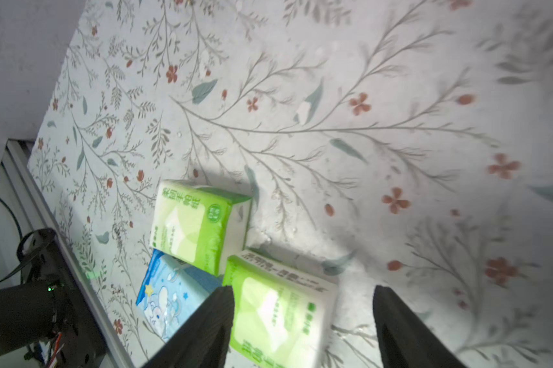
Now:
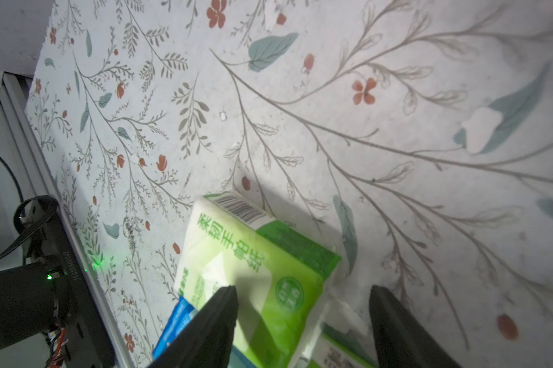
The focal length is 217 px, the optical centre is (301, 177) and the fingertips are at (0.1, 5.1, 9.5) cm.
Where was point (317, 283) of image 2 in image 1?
[228, 203]
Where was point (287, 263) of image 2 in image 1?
[212, 198]
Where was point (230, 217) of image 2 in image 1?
[181, 185]
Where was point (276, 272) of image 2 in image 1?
[206, 205]
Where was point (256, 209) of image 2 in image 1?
[201, 184]
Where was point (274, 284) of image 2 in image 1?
[205, 211]
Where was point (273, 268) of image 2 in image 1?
[205, 203]
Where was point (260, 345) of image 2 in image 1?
[201, 253]
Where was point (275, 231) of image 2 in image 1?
[209, 189]
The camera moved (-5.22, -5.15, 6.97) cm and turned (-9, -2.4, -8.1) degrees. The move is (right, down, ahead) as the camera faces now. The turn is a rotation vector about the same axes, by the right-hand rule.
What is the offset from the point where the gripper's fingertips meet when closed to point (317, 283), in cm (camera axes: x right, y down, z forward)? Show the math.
Match in image 1: (228, 203)
Lens distortion: small
Corrected for the turn = (228, 203) rotated by (9, 2.4, 8.1) degrees = (238, 159)
Parallax in y = 159 - 283 = -124 px
Pixels from centre = 159 - 177 = -18 px
Depth = (focal length × move down - pixels from centre × move ahead) / parallax = (217 × (-5.15) - (-18) × 6.97) / (-124) = (-1117.55 - (-125.46)) / (-124) = -992.09 / (-124) = 8.0 cm
Right of the camera ≈ 0.6 cm
Down from the camera ≈ 3.7 cm
Offset = (right, down, depth) - fingertips = (0.6, 3.7, 8.0) - (0.1, 5.1, 9.5) = (0.5, -1.4, -1.5) cm
Between the fingers? no
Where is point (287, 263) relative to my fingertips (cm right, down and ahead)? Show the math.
Match in image 1: (212, 198)
Lens distortion: small
Corrected for the turn = (212, 198) rotated by (9, 2.4, 8.1) degrees = (223, 152)
Parallax in y = 152 - 263 = -111 px
Pixels from centre = 152 - 177 = -25 px
Depth = (focal length × move down - pixels from centre × move ahead) / parallax = (217 × (-5.15) - (-25) × 6.97) / (-111) = (-1117.55 - (-174.25)) / (-111) = -943.3 / (-111) = 8.5 cm
Right of the camera ≈ -0.6 cm
Down from the camera ≈ 3.2 cm
Offset = (right, down, depth) - fingertips = (-0.6, 3.2, 8.5) - (0.1, 5.1, 9.5) = (-0.7, -1.9, -1.0) cm
Between the fingers? no
